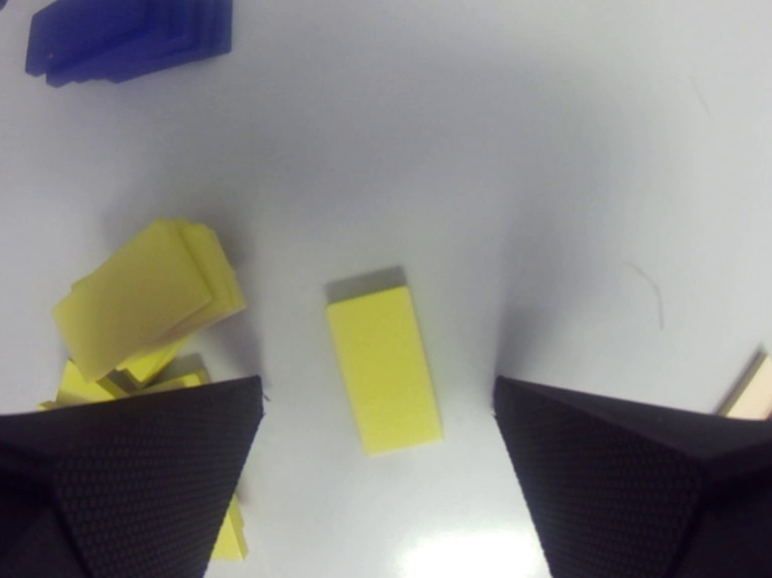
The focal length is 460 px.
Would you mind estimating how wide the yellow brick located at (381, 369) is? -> Best guess: 2.1 centimeters.
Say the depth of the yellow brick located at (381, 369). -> It's 11.3 centimeters away.
